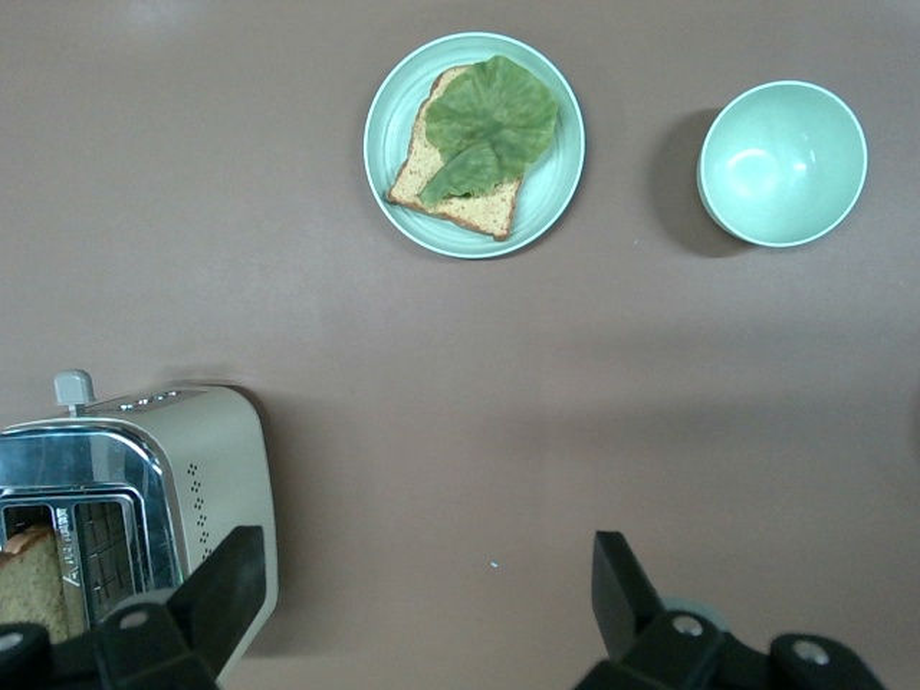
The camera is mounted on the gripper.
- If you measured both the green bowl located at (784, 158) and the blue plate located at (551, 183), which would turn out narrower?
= green bowl
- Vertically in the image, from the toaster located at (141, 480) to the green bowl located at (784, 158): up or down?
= up
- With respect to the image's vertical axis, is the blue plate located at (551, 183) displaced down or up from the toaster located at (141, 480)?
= up
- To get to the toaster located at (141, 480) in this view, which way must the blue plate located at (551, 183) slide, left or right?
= left
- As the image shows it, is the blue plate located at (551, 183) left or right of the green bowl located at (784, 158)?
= left
